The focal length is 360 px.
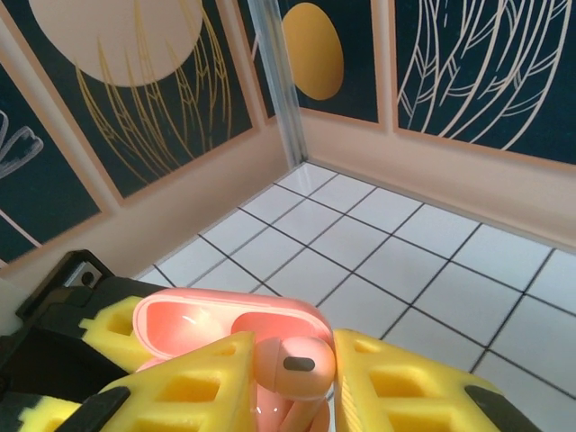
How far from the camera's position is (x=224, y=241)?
2.179 ft

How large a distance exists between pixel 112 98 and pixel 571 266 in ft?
2.363

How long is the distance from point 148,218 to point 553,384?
657 mm

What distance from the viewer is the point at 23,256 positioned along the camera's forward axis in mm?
569

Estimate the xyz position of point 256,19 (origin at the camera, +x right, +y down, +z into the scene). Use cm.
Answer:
(-6.1, -38.9, 68.5)

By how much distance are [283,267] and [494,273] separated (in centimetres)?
30.6

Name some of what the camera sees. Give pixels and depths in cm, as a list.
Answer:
- pale pink earbud (297, 362): 8.2 cm

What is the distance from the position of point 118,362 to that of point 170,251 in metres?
0.592

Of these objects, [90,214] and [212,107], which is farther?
[212,107]

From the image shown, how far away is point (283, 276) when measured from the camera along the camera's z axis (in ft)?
1.854

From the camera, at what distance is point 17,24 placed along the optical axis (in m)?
0.474

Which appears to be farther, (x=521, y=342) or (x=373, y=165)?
(x=373, y=165)

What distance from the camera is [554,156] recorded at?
0.461 metres

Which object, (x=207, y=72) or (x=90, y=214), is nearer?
(x=90, y=214)

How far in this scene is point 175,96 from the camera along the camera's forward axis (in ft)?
2.119

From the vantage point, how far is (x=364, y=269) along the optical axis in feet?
1.772

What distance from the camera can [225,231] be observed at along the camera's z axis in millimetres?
688

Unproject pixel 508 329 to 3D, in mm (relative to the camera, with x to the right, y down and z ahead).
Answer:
(262, 131, 419)
